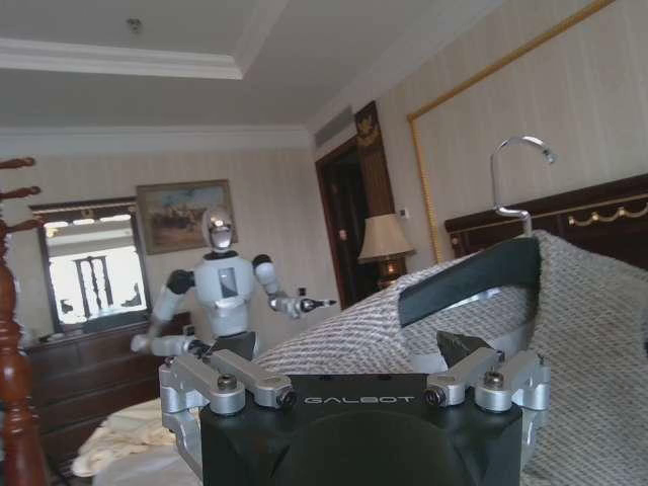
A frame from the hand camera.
How far into the scene is the spot at pixel (258, 197), counting from the camera? No need to be exact. Use a full sentence.
Answer: From the viewpoint of this photo, the spot at pixel (258, 197) is 4.0 metres away.
What's the camera depth reading for the spot at pixel (417, 31)? No need to be exact. Use a full sentence.
Answer: The spot at pixel (417, 31) sits 2.7 metres from the camera.
Is the camera more than 7.7 metres away from the spot at pixel (322, 166)? Yes or no?
Answer: No.
Looking at this photo, is the spot at pixel (108, 35) farther from the camera than the spot at pixel (37, 210)? Yes or no?
Answer: No.
Using depth, how far is the spot at pixel (417, 31) from the spot at pixel (379, 77)? No need to be exact. Use a full sentence.
Answer: A string stretched from the spot at pixel (417, 31) to the spot at pixel (379, 77) would measure 0.5 metres.
Looking at this photo, what's the depth of the spot at pixel (47, 314)? No need to be exact. Use a full sentence.
Answer: The depth of the spot at pixel (47, 314) is 3.0 metres.
Tell me the distance between the spot at pixel (258, 197) and the spot at pixel (108, 35). No need to be exact. Use a full sentence.
Answer: Taking depth into account, the spot at pixel (258, 197) and the spot at pixel (108, 35) are 1.9 metres apart.
